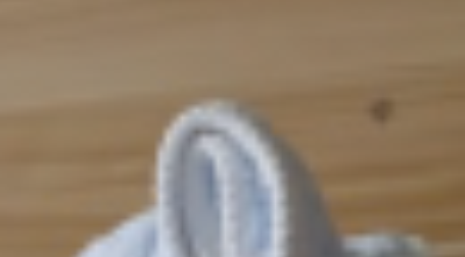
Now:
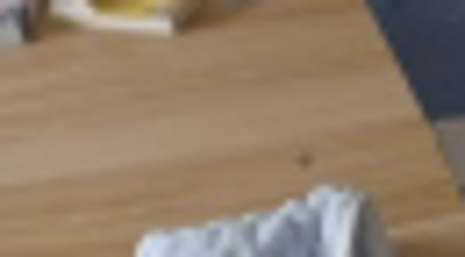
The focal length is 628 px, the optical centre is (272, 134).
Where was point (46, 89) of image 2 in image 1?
out of view
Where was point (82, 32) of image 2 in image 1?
out of view
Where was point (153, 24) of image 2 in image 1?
out of view
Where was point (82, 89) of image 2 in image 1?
out of view
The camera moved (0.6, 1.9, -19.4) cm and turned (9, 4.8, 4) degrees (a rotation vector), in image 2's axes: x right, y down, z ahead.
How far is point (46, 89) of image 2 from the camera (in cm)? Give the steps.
In image 1: out of view, so can't triangulate
Depth ≈ 74.1 cm
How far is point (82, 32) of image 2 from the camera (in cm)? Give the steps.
In image 1: out of view, so can't triangulate
Depth ≈ 83.5 cm
